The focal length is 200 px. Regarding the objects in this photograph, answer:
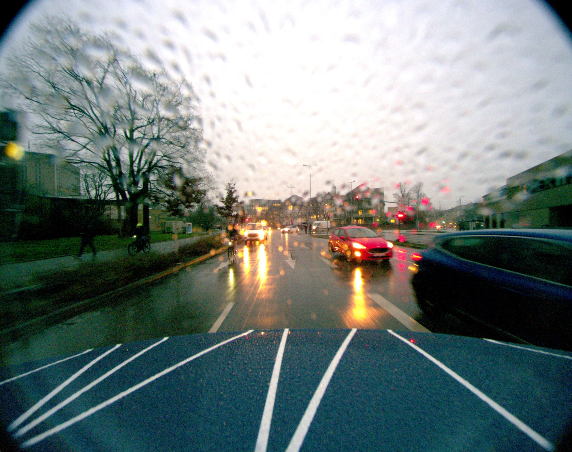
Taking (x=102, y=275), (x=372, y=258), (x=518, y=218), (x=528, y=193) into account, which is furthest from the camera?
(x=518, y=218)

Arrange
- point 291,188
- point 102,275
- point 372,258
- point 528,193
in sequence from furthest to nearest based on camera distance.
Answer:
1. point 291,188
2. point 528,193
3. point 372,258
4. point 102,275

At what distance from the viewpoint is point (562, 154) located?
18.0m

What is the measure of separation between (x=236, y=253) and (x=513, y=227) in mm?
34148

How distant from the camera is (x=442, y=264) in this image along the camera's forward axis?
9.97ft

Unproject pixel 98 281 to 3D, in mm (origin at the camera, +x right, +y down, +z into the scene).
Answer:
(-4896, 1369, 5208)

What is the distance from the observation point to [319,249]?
13665 millimetres

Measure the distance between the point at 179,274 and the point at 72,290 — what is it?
308 centimetres

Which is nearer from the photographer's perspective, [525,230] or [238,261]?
[238,261]

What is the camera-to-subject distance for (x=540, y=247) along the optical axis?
6.74 feet

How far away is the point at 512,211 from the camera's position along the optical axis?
86.6 ft

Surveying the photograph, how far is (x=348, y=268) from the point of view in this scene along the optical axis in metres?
7.64

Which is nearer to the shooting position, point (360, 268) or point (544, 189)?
point (360, 268)

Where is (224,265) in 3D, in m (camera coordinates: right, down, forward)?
(-2.82, 1.68, 9.03)

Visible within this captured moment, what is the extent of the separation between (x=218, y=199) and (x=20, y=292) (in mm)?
17409

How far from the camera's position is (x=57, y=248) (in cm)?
1211

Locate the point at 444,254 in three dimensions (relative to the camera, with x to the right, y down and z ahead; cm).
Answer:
(239, 39, 306)

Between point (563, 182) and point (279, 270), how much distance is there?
1084 inches

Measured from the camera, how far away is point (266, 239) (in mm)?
22660

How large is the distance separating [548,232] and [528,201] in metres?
5.06

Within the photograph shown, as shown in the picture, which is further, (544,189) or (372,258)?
(544,189)

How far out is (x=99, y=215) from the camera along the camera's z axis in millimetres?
25311

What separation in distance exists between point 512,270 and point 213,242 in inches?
555
